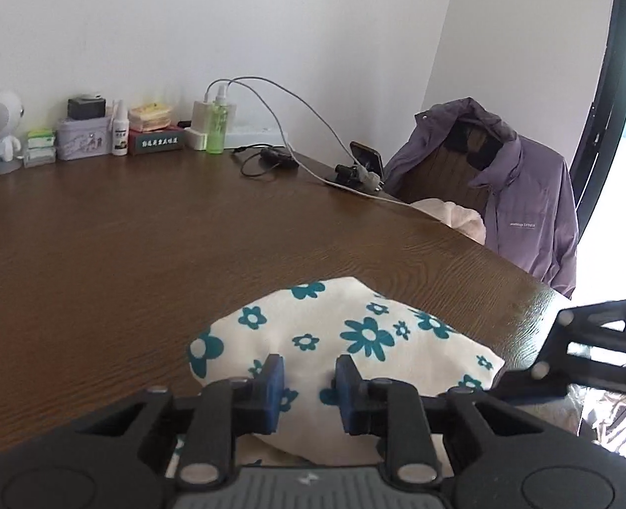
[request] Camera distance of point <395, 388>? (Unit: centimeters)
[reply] 10.0
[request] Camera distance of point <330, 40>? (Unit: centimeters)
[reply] 85.2
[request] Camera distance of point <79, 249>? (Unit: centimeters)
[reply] 30.0
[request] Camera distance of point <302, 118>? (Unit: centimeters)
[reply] 93.2
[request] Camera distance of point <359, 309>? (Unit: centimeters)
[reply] 18.9
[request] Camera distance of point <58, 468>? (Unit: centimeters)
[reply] 4.8
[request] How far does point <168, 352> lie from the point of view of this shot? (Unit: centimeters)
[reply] 22.5
